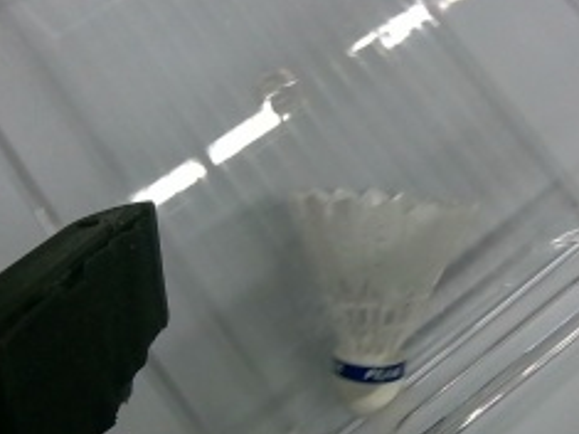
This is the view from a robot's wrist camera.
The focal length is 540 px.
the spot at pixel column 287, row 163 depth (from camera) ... 0.221 m.
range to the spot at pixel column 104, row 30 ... 0.236 m.
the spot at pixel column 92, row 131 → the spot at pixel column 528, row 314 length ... 0.191 m.
